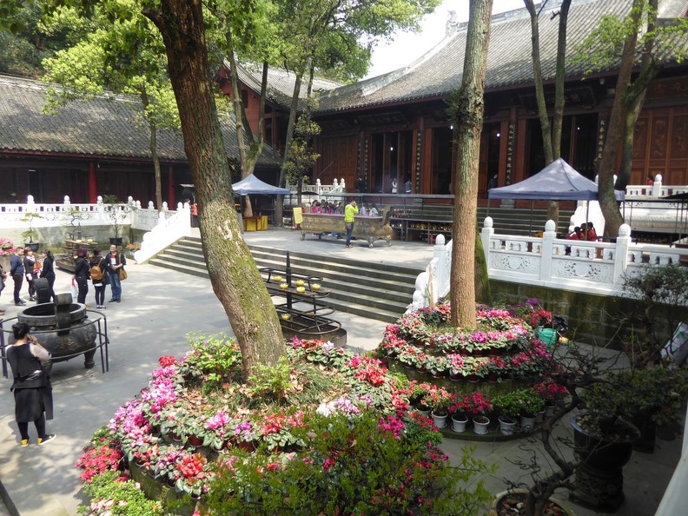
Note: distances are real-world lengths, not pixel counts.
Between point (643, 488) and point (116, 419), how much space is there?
16.2 feet

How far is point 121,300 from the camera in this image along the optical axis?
12.0m

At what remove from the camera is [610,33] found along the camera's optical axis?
33.6 ft

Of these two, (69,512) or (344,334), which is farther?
(344,334)

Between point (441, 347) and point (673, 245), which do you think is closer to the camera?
point (441, 347)

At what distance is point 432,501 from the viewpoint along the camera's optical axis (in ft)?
10.6

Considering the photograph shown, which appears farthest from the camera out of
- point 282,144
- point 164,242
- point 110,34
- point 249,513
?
point 282,144

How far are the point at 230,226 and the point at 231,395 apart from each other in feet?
5.42

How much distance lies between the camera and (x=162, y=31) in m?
4.42

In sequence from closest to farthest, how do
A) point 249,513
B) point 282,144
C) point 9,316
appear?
point 249,513
point 9,316
point 282,144

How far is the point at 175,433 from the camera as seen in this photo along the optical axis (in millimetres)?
4391

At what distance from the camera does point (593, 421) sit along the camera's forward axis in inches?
171

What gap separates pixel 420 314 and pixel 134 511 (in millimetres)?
4883

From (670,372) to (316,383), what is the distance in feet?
10.2

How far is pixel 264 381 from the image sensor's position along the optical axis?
4.74 m

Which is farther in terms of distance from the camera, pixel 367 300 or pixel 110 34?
pixel 367 300

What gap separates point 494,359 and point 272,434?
3318mm

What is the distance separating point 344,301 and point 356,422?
7.68 m

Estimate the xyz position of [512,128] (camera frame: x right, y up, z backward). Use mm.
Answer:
(6193, 4760, -18484)

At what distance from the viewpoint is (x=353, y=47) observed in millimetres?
24188

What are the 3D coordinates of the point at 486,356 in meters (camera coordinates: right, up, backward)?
(1.83, -1.27, -6.51)

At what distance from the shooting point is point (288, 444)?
13.5 feet

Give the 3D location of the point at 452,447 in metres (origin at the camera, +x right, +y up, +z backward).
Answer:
(1.14, -2.01, -5.33)
